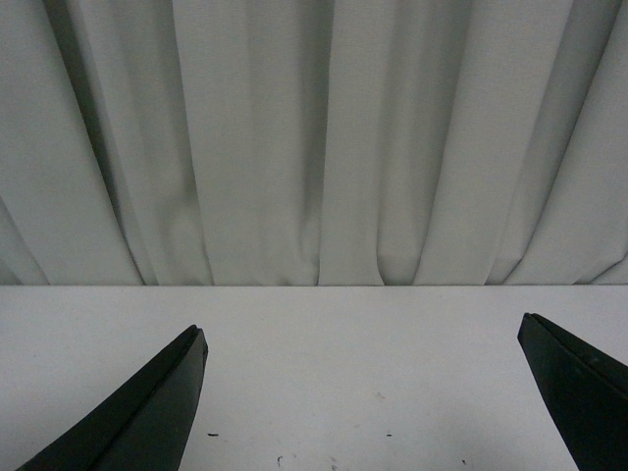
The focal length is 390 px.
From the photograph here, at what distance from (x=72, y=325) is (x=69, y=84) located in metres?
0.28

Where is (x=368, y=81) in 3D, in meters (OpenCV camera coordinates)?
(0.050, -0.145, 0.357)

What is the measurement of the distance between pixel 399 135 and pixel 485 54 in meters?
0.10

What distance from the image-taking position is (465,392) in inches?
15.17

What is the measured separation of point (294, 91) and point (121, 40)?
164 millimetres

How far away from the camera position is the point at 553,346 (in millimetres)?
83

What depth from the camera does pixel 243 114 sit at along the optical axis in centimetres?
38.0

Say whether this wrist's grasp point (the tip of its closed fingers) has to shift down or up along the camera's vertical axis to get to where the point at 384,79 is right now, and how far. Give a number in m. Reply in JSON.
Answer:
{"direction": "up", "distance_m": 0.170}

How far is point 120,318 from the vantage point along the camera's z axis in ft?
1.59

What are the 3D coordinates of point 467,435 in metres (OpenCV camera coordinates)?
(0.136, 0.174, 0.345)

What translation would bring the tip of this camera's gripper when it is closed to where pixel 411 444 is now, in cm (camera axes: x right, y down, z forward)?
(7.7, 15.5, 23.7)

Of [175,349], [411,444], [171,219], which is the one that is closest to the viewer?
[175,349]

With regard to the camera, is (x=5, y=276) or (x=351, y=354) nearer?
(x=351, y=354)

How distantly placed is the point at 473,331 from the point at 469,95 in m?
0.26

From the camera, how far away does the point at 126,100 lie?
1.253ft

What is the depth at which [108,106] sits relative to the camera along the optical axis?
38.0cm

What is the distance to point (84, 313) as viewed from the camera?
1.620ft

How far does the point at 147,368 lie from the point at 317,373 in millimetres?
344

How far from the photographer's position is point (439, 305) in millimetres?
497

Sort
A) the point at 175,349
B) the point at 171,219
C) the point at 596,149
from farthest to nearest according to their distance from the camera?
the point at 171,219, the point at 596,149, the point at 175,349

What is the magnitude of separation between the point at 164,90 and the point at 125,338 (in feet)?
0.93

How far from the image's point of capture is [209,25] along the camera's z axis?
1.096 ft

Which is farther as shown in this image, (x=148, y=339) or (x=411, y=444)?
(x=148, y=339)

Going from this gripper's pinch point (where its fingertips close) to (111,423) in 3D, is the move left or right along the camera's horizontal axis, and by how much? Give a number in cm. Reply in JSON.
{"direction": "left", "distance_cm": 4.5}

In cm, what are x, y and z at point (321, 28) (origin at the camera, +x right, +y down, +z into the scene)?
(0.6, -19.3, 35.5)

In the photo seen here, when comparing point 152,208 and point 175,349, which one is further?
point 152,208

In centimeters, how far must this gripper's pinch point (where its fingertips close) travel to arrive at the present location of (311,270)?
41.6
